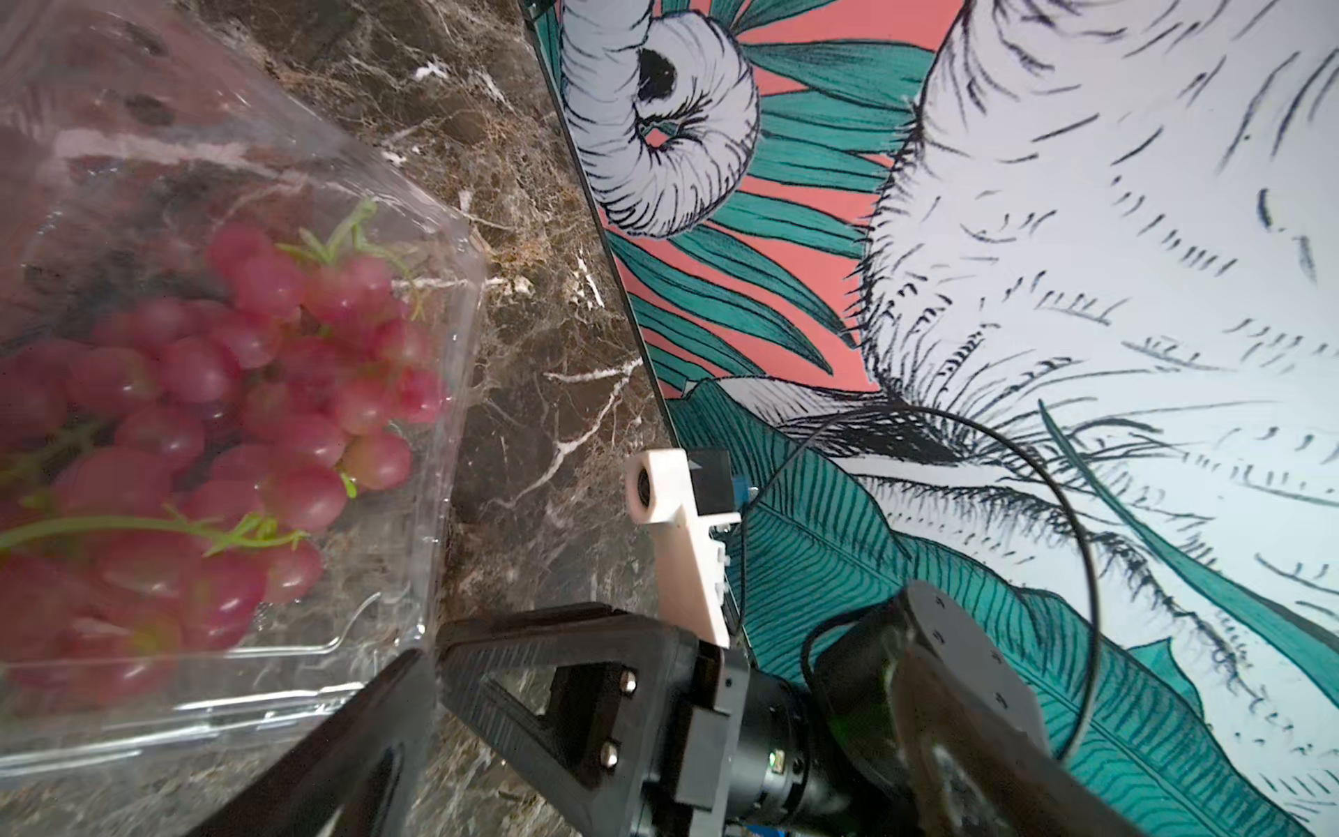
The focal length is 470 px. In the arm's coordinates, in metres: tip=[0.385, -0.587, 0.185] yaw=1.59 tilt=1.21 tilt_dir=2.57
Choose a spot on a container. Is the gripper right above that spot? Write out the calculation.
Container: pixel (155, 144)
Spot straight below the gripper: (305, 653)
Gap right in the image: about -0.094 m
Gap up in the image: about 0.160 m
Image right, in the arm's axes = (cos(yaw), sin(yaw)) = (cos(1.59), sin(1.59)) = (-0.019, 1.000)
Image up, in the arm's axes = (-sin(yaw), cos(yaw)) = (-1.000, -0.019)
Move = gap right * image right + gap up * image up = -0.094 * (-0.019, 1.000) + 0.160 * (-1.000, -0.019) = (-0.158, -0.097) m
Goal = tip + move = (0.385, -0.587) + (-0.158, -0.097) = (0.227, -0.684) m
Length of the move = sqrt((-0.158)^2 + (-0.097)^2) = 0.185 m
Lined up (within 0.02 m)? 0.185 >= 0.02, so no
